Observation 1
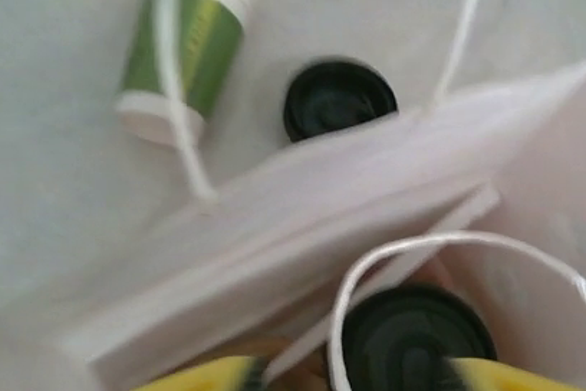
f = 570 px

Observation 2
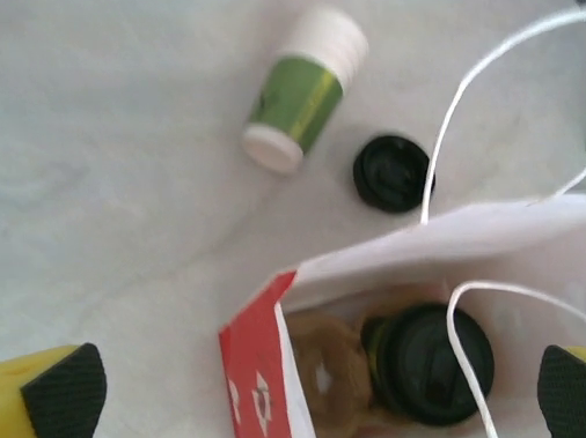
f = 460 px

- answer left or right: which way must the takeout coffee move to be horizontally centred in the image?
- left
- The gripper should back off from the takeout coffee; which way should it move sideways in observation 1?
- left
